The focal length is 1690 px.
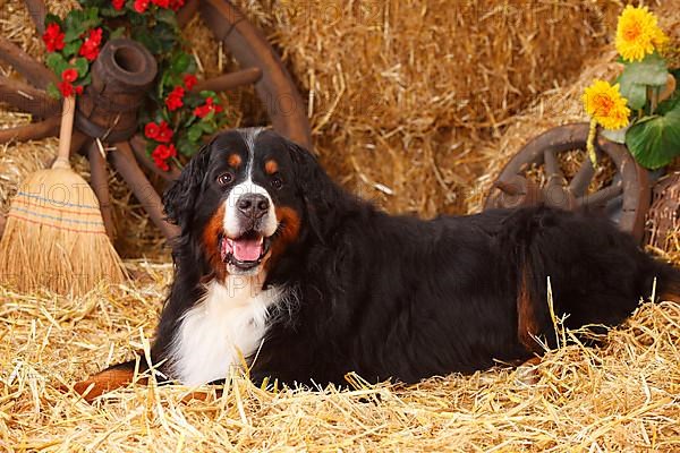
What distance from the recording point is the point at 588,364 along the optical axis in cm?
592

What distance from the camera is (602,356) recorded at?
6.53m

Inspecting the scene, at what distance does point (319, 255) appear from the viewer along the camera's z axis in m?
6.05

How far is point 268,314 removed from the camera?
5951mm

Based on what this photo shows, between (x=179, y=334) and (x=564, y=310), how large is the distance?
1594 millimetres

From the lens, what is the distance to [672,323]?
662cm

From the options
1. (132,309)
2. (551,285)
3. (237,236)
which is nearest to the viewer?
(237,236)

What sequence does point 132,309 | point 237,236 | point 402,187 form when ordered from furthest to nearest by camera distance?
point 402,187, point 132,309, point 237,236

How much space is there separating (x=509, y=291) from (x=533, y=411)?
117 cm

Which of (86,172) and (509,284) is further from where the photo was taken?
(86,172)

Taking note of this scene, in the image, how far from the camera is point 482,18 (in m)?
9.71

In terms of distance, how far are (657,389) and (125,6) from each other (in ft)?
14.6

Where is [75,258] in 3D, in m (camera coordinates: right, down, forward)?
(-1.33, 0.16, 8.45)

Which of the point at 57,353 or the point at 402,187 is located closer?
the point at 57,353

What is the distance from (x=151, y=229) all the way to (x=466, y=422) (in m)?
5.09

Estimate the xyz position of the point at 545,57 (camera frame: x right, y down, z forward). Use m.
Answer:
(1.22, -1.00, 9.98)

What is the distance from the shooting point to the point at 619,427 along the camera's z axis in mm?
4977

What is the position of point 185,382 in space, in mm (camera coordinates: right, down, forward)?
(-555, 559, 6046)

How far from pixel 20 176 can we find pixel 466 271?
9.91 ft

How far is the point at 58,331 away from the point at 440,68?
337 centimetres

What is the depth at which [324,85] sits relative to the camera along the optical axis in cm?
1004

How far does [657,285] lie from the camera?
709cm

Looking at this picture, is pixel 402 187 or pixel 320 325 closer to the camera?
pixel 320 325
